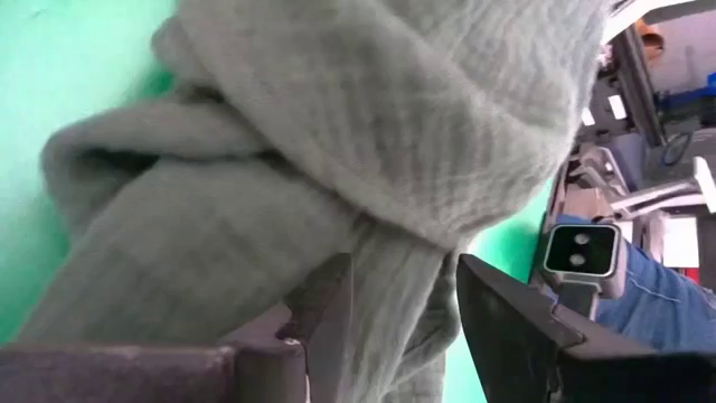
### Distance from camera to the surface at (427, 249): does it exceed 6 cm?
Yes.

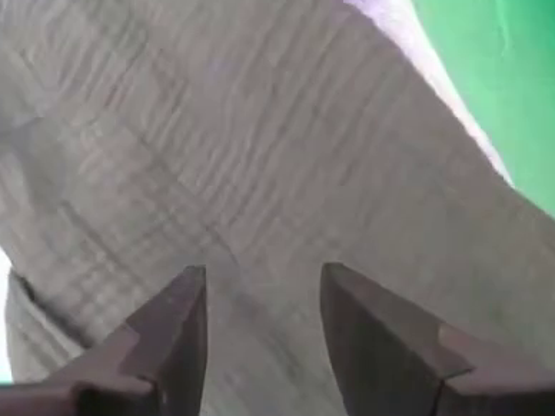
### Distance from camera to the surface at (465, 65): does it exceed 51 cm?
No.

